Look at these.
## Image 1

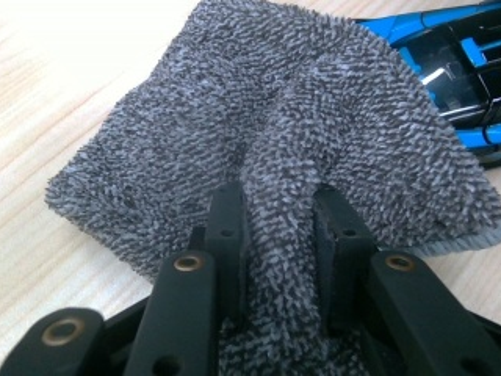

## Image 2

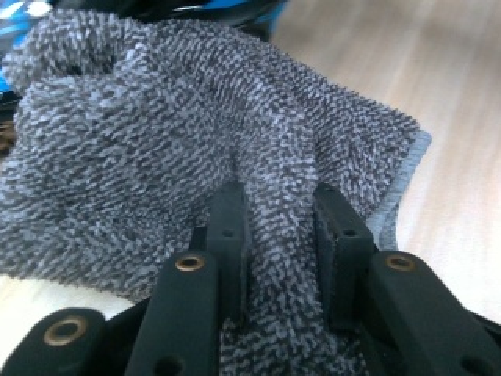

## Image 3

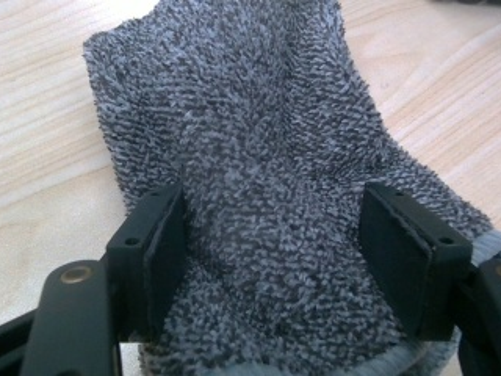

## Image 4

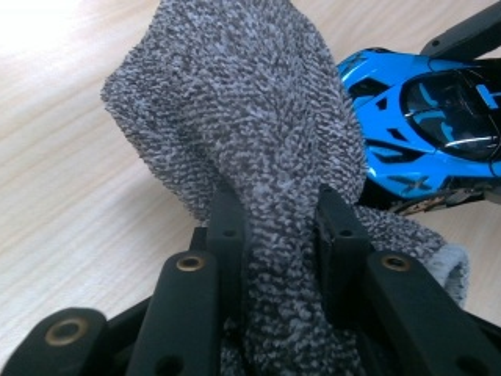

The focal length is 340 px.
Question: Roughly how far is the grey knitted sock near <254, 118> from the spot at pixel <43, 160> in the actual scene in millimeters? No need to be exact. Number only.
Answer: 131

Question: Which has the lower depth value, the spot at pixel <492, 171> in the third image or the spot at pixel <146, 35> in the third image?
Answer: spot at pixel <146, 35> in the third image

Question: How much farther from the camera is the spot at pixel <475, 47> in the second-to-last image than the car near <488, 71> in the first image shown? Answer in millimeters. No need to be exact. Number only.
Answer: 46

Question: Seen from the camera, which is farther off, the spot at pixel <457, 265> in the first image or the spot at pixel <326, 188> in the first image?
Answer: spot at pixel <457, 265> in the first image

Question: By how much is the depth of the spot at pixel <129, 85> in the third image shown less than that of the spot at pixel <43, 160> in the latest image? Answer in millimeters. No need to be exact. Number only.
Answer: 68

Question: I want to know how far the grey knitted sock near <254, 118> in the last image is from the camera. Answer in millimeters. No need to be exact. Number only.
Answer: 89

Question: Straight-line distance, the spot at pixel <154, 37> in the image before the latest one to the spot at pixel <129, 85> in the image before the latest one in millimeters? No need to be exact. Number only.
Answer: 18

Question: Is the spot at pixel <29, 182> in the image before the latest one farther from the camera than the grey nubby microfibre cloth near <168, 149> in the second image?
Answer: yep

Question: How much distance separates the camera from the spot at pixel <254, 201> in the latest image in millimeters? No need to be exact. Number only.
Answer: 83

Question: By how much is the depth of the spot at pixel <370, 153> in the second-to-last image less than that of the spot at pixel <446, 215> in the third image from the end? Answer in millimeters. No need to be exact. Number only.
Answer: 30

